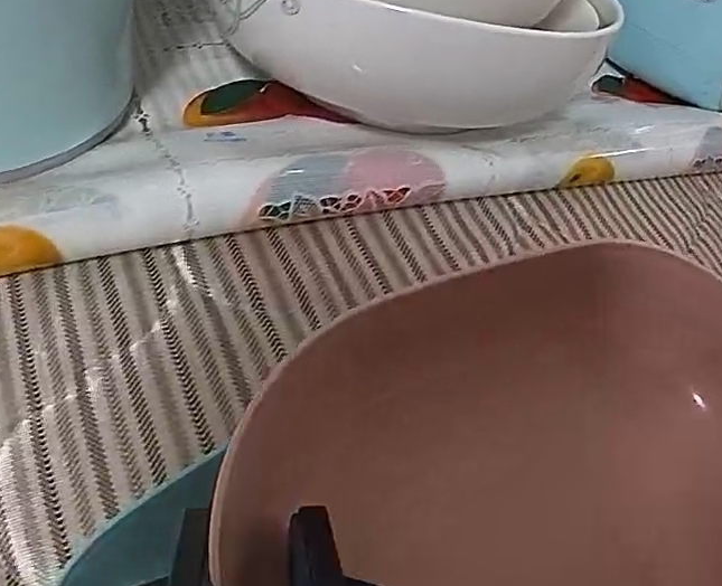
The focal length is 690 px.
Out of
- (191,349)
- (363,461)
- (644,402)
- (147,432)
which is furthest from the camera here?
(191,349)

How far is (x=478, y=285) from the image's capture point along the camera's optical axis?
13.6 centimetres

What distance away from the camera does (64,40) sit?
0.21 m

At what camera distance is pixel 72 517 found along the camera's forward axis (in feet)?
0.55

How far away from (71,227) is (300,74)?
106mm

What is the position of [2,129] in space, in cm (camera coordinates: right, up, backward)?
(-12.5, 6.1, -21.7)

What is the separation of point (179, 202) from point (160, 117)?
7.9 centimetres

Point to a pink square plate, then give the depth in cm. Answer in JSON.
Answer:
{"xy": [577, 473], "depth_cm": 14.5}

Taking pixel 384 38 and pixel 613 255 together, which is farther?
pixel 384 38

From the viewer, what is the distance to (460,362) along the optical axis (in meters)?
0.14

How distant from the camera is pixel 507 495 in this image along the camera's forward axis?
139mm

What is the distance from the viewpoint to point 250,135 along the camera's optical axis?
0.27m

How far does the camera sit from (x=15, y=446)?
17.6 centimetres

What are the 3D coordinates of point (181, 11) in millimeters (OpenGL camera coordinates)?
(-92, 155, -343)

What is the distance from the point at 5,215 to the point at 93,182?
0.03 m

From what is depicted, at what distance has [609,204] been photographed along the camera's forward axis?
323 mm

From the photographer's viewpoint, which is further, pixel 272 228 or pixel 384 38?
pixel 272 228

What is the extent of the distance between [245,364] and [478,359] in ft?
0.31
